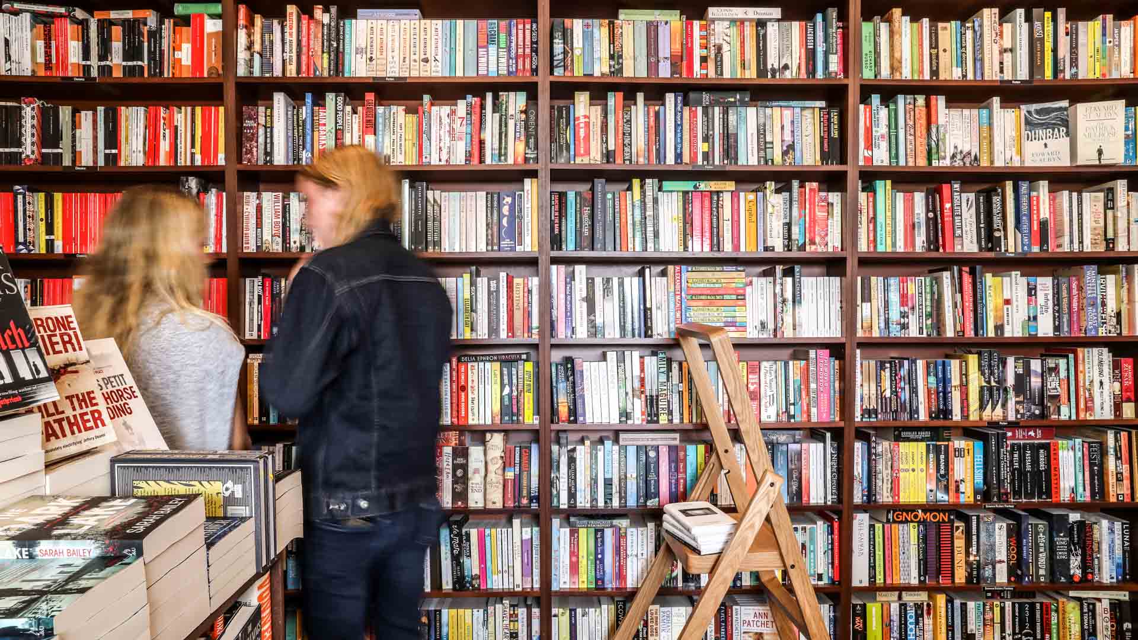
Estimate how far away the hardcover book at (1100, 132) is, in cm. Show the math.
Edges: (1097, 101), (1097, 164)
Physical size ≈ 23.1 cm
Apparent size = 164 − 101 = 63 px
Focal length ≈ 600 px
Distance = focal length × physical size ÷ apparent size = 600 × 23.1 ÷ 63 = 220.0 cm
